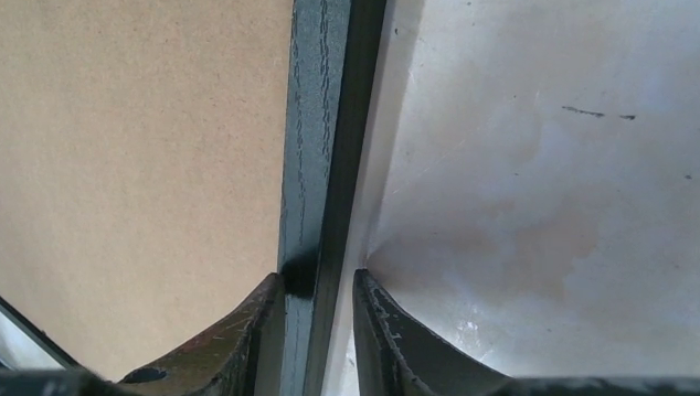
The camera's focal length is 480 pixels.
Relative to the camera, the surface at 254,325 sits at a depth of 9.5 cm.
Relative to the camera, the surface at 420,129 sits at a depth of 11.7 cm.
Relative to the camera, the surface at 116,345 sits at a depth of 27.4 cm.
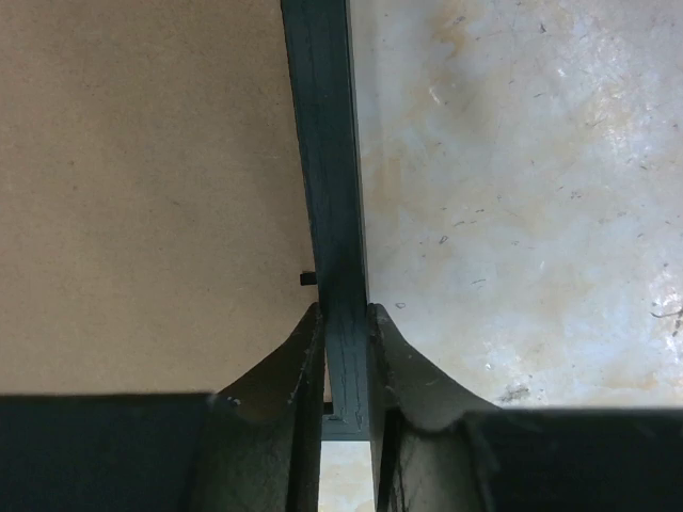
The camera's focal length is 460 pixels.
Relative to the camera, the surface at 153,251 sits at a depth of 15.1 cm.
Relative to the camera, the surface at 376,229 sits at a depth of 14.9 cm.
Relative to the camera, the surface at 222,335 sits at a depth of 16.4 cm.
